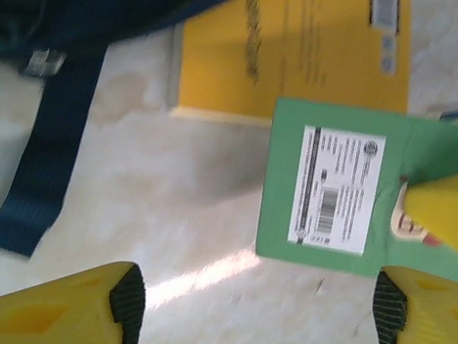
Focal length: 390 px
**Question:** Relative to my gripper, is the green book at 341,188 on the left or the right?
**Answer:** right

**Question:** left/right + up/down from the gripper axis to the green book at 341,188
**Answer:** right 4.2 cm, down 3.6 cm

